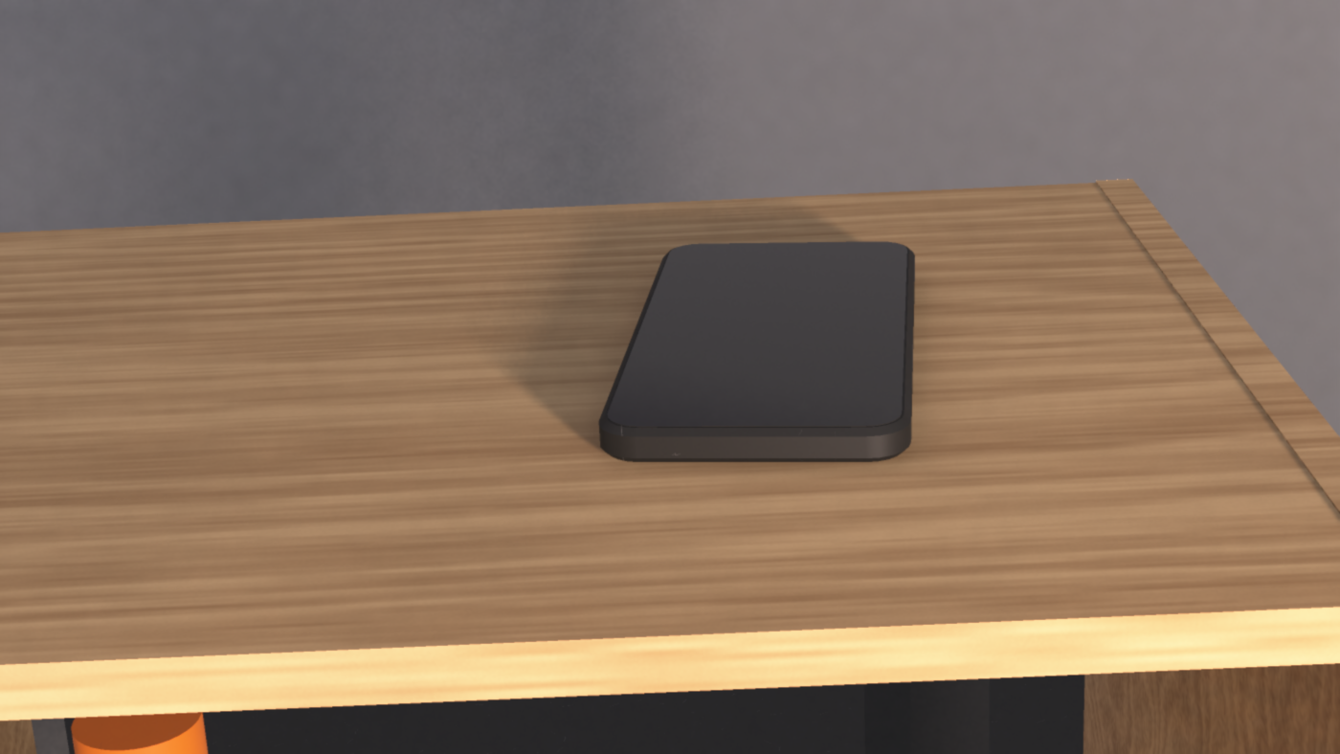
[request] So how far is the phone near [769, 356] from the point at [1284, 236] in cm?
[reply] 261.8 cm.
[request] What's the distance from my viewpoint to the point at [982, 371] in cm?
[reply] 51.1 cm.
[request] How far into the scene is the phone near [769, 356], counting from the camera in cm?
[reply] 50.3 cm.
[request] How far into the scene is the point at [810, 687], counting from the camera in cm?
[reply] 313.1 cm.
[request] Depth estimate for the point at [161, 722], please. I need it in cm.
[reply] 50.4 cm.
